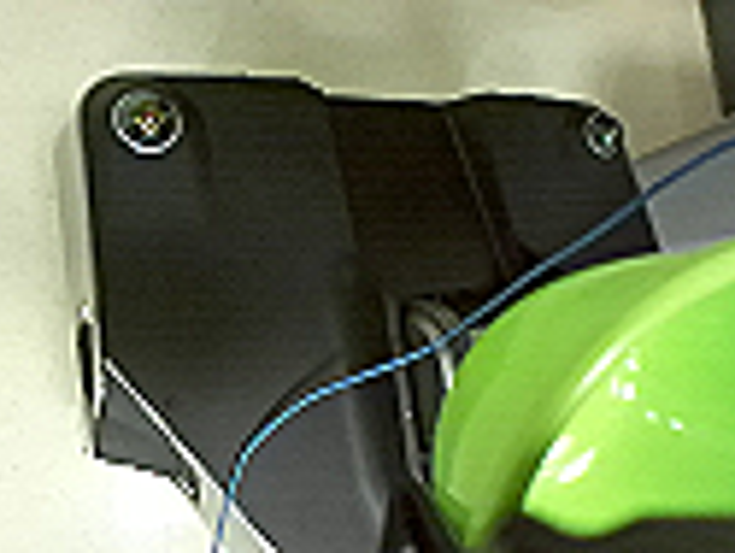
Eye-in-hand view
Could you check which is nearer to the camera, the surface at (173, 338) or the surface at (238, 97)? The surface at (173, 338).
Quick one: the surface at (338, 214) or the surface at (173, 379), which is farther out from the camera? The surface at (338, 214).
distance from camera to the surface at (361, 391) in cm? 43.7 centimetres.
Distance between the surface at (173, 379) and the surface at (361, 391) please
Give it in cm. 14.8 centimetres.
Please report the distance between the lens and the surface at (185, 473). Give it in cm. 45.0 centimetres.
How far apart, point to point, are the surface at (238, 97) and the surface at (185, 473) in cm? 33.8 centimetres.
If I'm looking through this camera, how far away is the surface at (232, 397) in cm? 41.0 centimetres.
